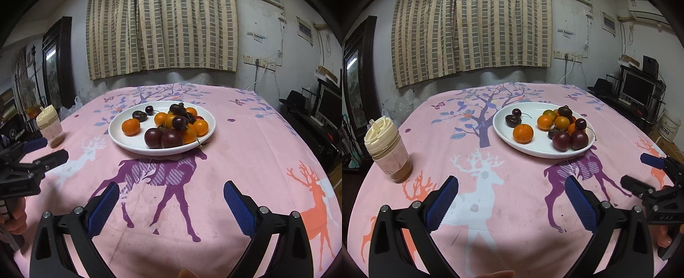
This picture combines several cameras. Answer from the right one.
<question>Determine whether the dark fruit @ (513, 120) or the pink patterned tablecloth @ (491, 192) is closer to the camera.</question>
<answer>pink patterned tablecloth</answer>
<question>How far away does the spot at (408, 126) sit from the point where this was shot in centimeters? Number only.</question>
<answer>35.6</answer>
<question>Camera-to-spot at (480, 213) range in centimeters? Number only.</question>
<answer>16.5</answer>
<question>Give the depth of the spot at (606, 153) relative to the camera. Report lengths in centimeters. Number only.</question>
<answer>25.6</answer>
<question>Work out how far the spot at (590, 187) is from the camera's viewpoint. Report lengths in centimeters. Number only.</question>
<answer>19.2</answer>
